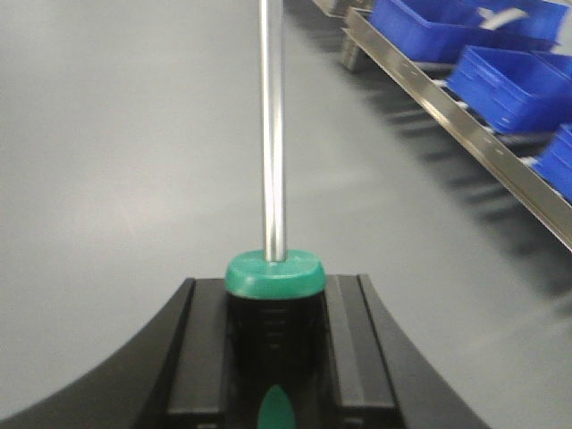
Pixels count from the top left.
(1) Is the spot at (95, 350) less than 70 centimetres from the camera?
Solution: No
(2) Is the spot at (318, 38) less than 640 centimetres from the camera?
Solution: Yes
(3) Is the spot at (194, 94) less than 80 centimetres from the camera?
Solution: No
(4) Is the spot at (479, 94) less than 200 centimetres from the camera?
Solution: Yes
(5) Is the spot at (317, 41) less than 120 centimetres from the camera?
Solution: No
